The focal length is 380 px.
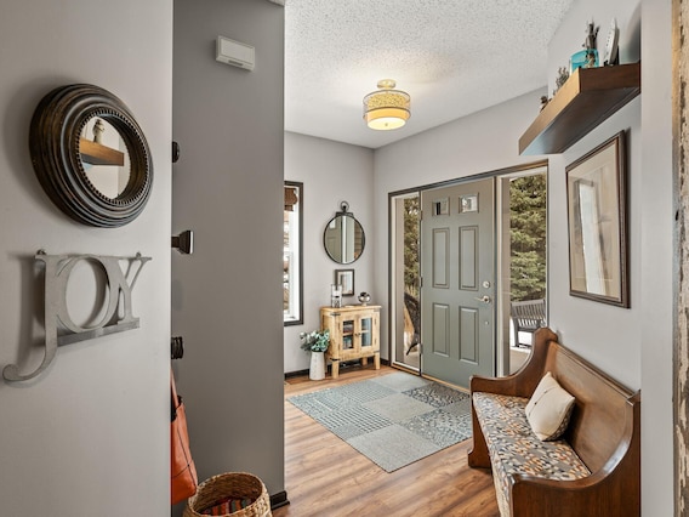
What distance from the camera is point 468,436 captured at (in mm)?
2857

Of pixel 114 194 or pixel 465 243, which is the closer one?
pixel 114 194

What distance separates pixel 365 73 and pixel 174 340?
8.06ft

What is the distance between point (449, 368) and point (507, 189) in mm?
1948

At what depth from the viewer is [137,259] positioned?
109 centimetres

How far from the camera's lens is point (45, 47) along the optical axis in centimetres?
81

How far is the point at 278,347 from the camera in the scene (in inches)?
82.9

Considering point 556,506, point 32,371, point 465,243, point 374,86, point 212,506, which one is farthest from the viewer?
point 465,243

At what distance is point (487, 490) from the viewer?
7.26 feet

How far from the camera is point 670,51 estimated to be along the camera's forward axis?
743 millimetres

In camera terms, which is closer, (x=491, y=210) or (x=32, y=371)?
(x=32, y=371)

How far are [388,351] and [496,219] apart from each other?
2.19m

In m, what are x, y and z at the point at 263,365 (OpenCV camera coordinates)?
(-0.43, 0.58, 2.06)

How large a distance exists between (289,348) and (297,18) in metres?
3.22

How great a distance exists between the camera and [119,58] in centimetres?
101

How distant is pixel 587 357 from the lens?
2.00 metres

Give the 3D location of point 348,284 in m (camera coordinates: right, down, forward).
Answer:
(0.06, 0.33, 4.79)

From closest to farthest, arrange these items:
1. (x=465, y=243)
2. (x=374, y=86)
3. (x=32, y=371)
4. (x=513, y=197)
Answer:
(x=32, y=371) < (x=374, y=86) < (x=465, y=243) < (x=513, y=197)

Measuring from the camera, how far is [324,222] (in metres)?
4.62

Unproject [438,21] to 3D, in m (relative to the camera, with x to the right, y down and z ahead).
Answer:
(0.58, -1.46, 2.34)

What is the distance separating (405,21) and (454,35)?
0.37 meters

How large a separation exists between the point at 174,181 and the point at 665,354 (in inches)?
74.1
